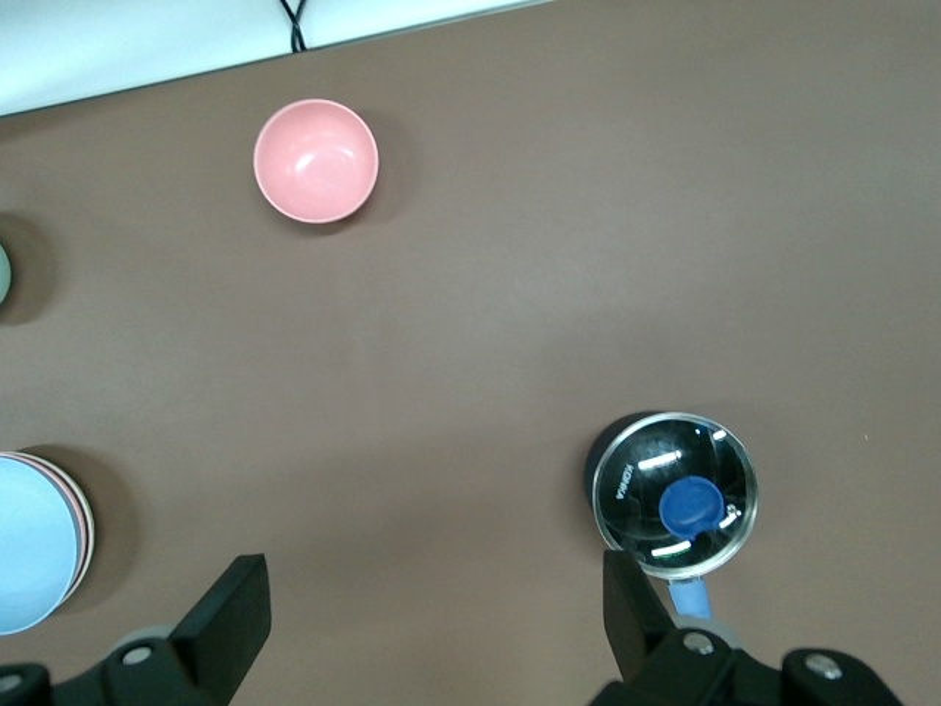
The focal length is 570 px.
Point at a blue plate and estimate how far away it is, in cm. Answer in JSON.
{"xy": [27, 542], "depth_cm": 65.5}
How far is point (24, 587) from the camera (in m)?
0.648
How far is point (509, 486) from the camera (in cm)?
66.8
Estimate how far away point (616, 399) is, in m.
0.665
